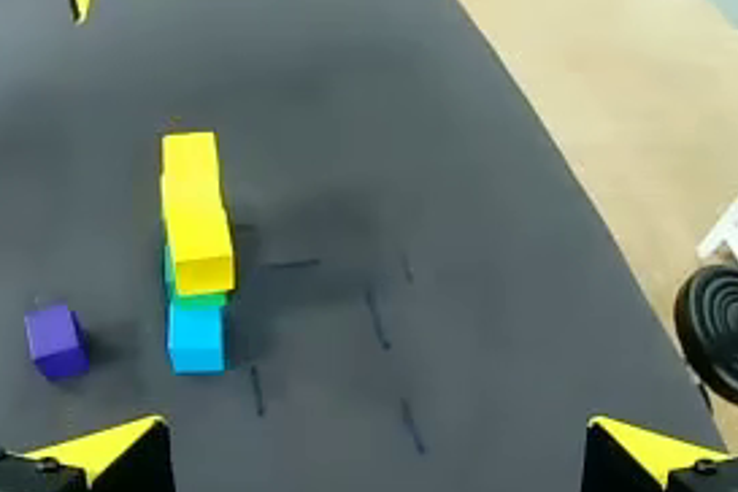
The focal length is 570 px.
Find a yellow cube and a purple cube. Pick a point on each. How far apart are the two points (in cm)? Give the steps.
Yellow cube: pixel (198, 231), depth ≈ 27.1 cm
Purple cube: pixel (52, 328), depth ≈ 27.7 cm
Gap in the image plane ≈ 11.1 cm
Depth gap = 27.7 - 27.1 = 0.6 cm
Total distance = sqrt(gap in the image plane^2 + depth gap^2) = sqrt(11.1^2 + 0.6^2) = 11.1 cm
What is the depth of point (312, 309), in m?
0.358
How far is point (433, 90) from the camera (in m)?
0.539
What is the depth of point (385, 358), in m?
0.347
